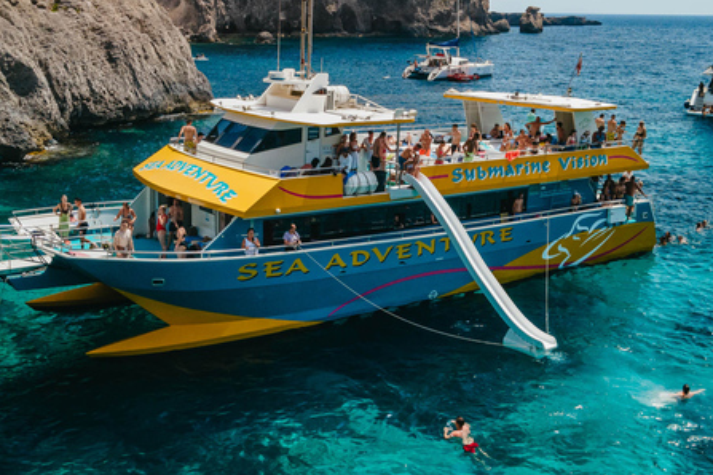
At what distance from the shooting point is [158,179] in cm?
1953

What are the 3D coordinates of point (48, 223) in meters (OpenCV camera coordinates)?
(-8.10, -0.37, 20.04)

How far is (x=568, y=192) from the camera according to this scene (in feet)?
80.2

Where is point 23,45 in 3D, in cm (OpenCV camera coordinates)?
(-1646, -950, 3694)

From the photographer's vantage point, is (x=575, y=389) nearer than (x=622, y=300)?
Yes

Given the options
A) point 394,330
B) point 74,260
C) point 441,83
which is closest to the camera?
point 74,260

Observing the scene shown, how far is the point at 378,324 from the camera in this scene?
20857 mm

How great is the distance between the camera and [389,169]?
20904 millimetres

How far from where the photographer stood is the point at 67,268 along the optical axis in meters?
17.4

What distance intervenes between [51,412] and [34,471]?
2.09 meters

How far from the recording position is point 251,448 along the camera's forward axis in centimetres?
1544

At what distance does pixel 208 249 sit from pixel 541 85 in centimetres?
6361

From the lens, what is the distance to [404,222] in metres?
21.1

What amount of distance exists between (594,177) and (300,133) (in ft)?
35.4

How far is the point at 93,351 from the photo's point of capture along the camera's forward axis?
60.1ft

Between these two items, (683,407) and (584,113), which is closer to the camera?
(683,407)

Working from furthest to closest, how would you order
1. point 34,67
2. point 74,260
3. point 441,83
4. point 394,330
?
point 441,83
point 34,67
point 394,330
point 74,260

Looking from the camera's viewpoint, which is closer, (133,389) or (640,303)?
(133,389)

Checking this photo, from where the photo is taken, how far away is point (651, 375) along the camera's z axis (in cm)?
1875

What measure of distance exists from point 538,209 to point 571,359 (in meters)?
5.93

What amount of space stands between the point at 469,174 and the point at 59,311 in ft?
39.0

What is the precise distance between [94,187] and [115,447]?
18.4 meters

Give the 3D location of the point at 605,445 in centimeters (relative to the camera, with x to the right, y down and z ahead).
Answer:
(506, 421, 1590)
